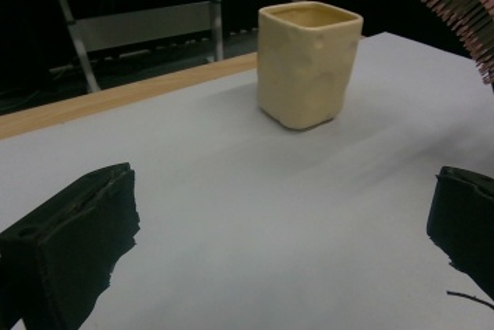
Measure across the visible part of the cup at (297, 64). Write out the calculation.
Real size ≈ 9.6 cm
Opposite edges: (258, 64), (352, 66)
Apparent size = sqrt((352 - 258)^2 + (66 - 64)^2) = 94 px
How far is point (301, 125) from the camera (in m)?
0.318
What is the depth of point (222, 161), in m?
0.289
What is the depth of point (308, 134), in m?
0.328
